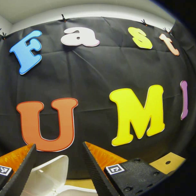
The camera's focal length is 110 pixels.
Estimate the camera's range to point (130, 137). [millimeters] Depth: 457mm.
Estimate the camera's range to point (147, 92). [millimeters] Depth: 519mm.
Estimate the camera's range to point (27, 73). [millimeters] Depth: 438mm.
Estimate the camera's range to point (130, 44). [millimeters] Depth: 607mm.
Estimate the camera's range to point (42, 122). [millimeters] Depth: 394mm.
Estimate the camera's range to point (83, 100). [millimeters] Depth: 454mm.
